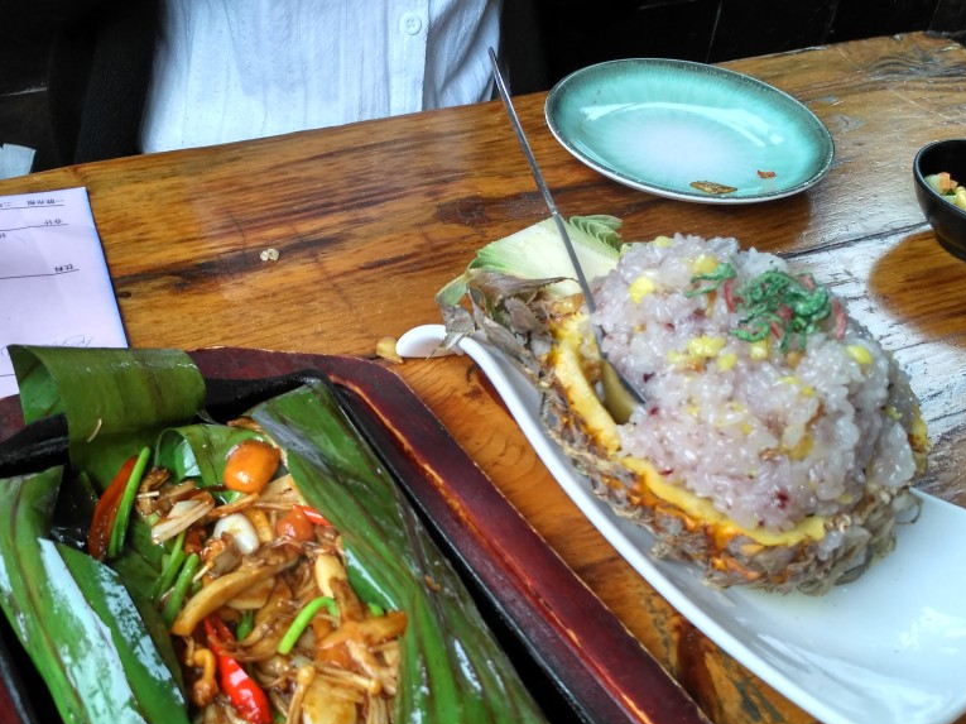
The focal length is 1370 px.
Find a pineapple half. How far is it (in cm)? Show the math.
Pixel: (633, 476)
Opposite edges: (462, 274), (861, 570)
Span in the image = sqrt((861 - 462)^2 + (570 - 274)^2) = 497 px
Physical span: about 19.6 cm
Distance from the camera = focal length * physical span / span in the image = 1370 * 19.6 / 497 = 54.0 cm
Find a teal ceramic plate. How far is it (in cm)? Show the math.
Pixel: (688, 130)
Opposite edges: (546, 102), (831, 157)
Span in the image = sqrt((831 - 546)^2 + (157 - 102)^2) = 290 px
Physical span: about 16.3 cm
Distance from the camera = focal length * physical span / span in the image = 1370 * 16.3 / 290 = 77.0 cm
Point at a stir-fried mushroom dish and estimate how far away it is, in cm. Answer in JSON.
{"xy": [279, 663], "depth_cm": 49.1}
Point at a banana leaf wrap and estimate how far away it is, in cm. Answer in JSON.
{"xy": [443, 656], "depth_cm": 46.9}
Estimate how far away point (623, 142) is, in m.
0.762
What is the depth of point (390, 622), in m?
0.482
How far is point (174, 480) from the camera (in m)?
0.538
